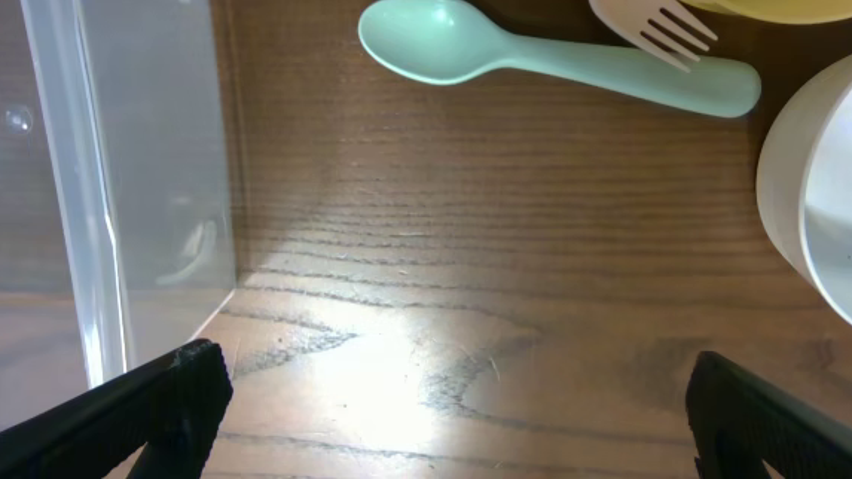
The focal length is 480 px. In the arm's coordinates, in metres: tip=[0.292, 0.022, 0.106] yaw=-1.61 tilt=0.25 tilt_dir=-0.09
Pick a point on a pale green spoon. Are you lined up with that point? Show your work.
Pale green spoon: pixel (430, 34)
Spot straight below the gripper: (448, 240)
Offset right in the picture ≈ -0.007 m
Offset up in the picture ≈ 0.084 m
Picture right, in the arm's axes = (cos(yaw), sin(yaw)) = (cos(-1.61), sin(-1.61)) = (-0.039, -0.999)
Picture up, in the arm's axes = (-sin(yaw), cos(yaw)) = (0.999, -0.039)
Move = offset right × picture right + offset up × picture up = -0.007 × (-0.039, -0.999) + 0.084 × (0.999, -0.039) = (0.084, 0.004) m
Target = tip + move = (0.292, 0.022) + (0.084, 0.004) = (0.376, 0.026) m
Length of the move = √(0.084² + 0.004²) = 0.084 m
Lined up (within 0.02 m)? 0.084 ≥ 0.02, so no
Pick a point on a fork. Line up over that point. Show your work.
Fork: pixel (628, 0)
Spot straight below the gripper: (448, 240)
Offset right in the picture ≈ 0.069 m
Offset up in the picture ≈ 0.098 m
Picture right, in the arm's axes = (cos(yaw), sin(yaw)) = (cos(-1.61), sin(-1.61)) = (-0.039, -0.999)
Picture up, in the arm's axes = (-sin(yaw), cos(yaw)) = (0.999, -0.039)
Move = offset right × picture right + offset up × picture up = 0.069 × (-0.039, -0.999) + 0.098 × (0.999, -0.039) = (0.095, -0.073) m
Target = tip + move = (0.292, 0.022) + (0.095, -0.073) = (0.387, -0.051) m
Length of the move = √(0.095² + (-0.073)²) = 0.120 m
Lined up before moving (within 0.02 m)? 0.120 ≥ 0.02, so no
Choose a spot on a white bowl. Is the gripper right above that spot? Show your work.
White bowl: pixel (843, 179)
Spot straight below the gripper: (448, 240)
Offset right in the picture ≈ 0.168 m
Offset up in the picture ≈ 0.030 m
Picture right, in the arm's axes = (cos(yaw), sin(yaw)) = (cos(-1.61), sin(-1.61)) = (-0.039, -0.999)
Picture up, in the arm's axes = (-sin(yaw), cos(yaw)) = (0.999, -0.039)
Move = offset right × picture right + offset up × picture up = 0.168 × (-0.039, -0.999) + 0.030 × (0.999, -0.039) = (0.023, -0.169) m
Target = tip + move = (0.292, 0.022) + (0.023, -0.169) = (0.315, -0.147) m
Length of the move = √(0.023² + (-0.169)²) = 0.171 m
Lined up (within 0.02 m)? 0.171 ≥ 0.02, so no
